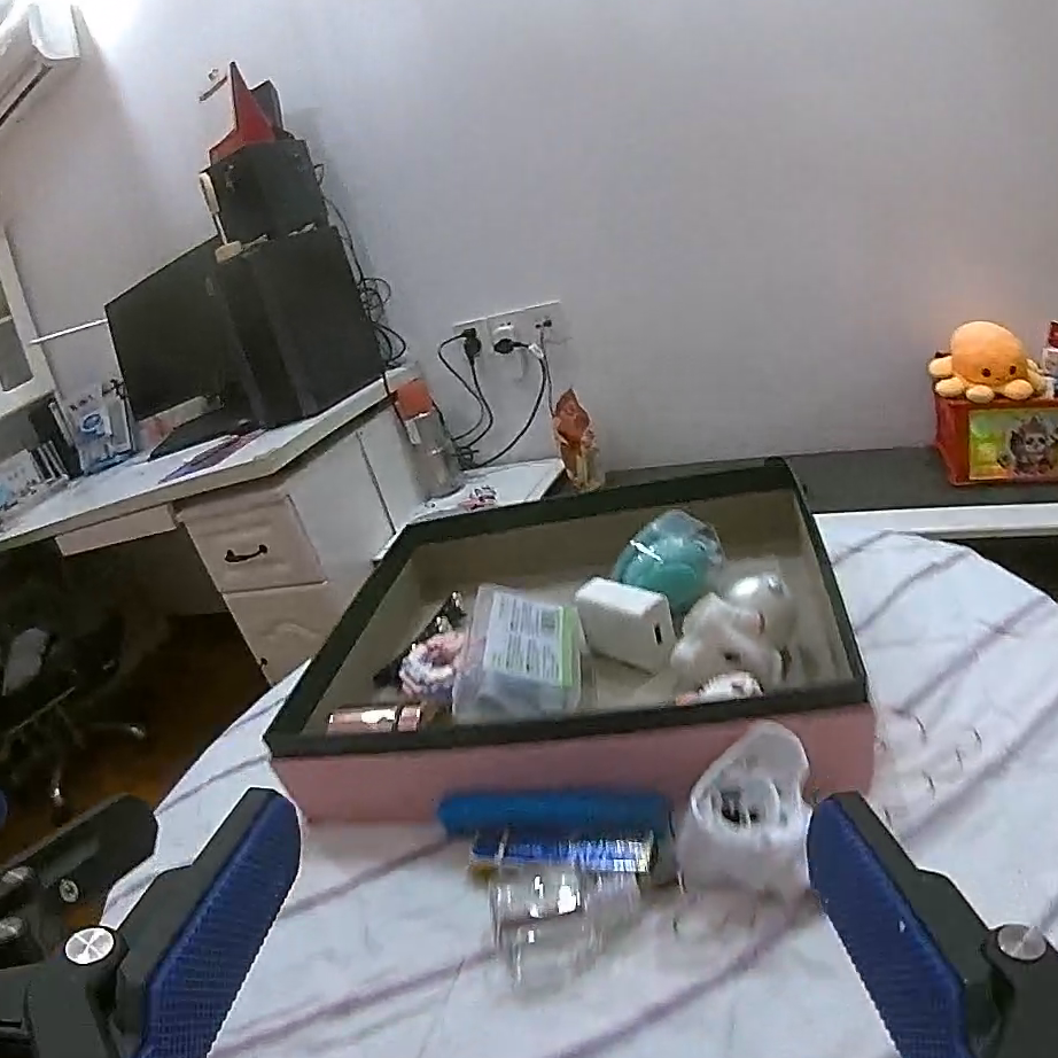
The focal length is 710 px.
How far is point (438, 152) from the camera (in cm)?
123.6
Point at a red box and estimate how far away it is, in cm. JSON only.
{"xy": [1056, 437], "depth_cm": 96.3}
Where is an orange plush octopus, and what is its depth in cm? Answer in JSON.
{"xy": [986, 360], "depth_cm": 96.0}
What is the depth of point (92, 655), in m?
1.682
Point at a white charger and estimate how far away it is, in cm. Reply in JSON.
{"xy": [622, 619], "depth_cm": 37.2}
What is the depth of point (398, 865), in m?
0.308
